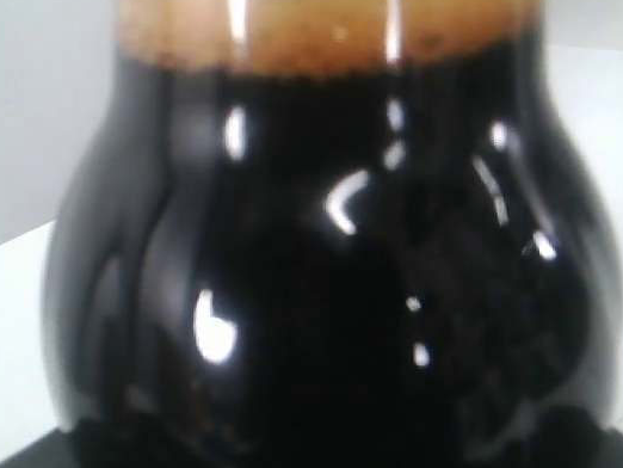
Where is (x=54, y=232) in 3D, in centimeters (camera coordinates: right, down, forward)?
(-16.9, -0.1, 39.5)

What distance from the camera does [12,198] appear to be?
40.9 cm

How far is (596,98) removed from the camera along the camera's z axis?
20.16 inches

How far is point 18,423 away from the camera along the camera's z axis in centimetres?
27.2

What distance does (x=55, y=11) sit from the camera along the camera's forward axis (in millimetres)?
390

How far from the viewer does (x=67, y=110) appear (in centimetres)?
41.3

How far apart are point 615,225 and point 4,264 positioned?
382 mm

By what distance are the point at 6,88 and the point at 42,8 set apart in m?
0.06

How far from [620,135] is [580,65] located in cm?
18.1

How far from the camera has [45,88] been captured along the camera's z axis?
15.81 inches

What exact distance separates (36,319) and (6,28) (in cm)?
18.5

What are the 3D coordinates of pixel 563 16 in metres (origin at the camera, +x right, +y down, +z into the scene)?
(0.322, -0.278, 0.743)

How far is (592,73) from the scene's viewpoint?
56.9cm

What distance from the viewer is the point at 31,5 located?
380 mm

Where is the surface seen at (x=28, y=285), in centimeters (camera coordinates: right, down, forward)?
(-17.2, 3.1, 36.5)

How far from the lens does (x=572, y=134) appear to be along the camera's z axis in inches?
17.91
